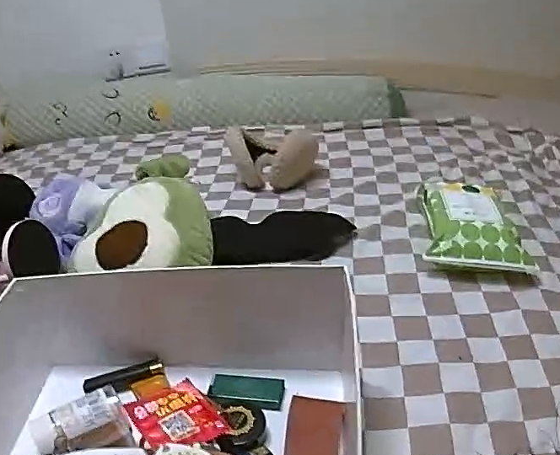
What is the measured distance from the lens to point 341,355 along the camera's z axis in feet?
1.52

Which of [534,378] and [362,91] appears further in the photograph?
[362,91]

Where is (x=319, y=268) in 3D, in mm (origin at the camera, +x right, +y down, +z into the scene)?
(31, 32, 421)

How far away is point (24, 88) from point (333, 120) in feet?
2.45

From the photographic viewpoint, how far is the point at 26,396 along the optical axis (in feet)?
1.44

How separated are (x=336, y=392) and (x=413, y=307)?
0.16 metres

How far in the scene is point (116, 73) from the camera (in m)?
1.22

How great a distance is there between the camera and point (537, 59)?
1166 millimetres

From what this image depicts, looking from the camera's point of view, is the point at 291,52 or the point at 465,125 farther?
the point at 291,52

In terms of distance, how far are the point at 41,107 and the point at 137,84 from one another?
0.767 feet

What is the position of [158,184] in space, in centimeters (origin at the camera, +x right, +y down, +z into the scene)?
(-13.7, -5.3, 59.9)

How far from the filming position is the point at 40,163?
103.2 cm

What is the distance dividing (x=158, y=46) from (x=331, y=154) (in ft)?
1.72

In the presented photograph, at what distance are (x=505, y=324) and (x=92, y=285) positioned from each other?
1.415 ft

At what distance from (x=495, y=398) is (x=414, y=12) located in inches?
38.11

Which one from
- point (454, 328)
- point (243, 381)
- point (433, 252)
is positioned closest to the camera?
point (243, 381)

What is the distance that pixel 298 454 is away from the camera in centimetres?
37.7

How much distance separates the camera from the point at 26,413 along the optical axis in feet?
1.42

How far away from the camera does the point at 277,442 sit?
0.40 m

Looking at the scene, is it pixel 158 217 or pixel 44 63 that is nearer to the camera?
pixel 158 217

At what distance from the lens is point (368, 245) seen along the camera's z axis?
67.3 cm

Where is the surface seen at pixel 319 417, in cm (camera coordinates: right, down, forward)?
(3.5, 15.1, 40.4)

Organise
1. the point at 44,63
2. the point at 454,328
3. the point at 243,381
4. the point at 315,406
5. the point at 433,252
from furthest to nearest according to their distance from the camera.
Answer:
1. the point at 44,63
2. the point at 433,252
3. the point at 454,328
4. the point at 243,381
5. the point at 315,406
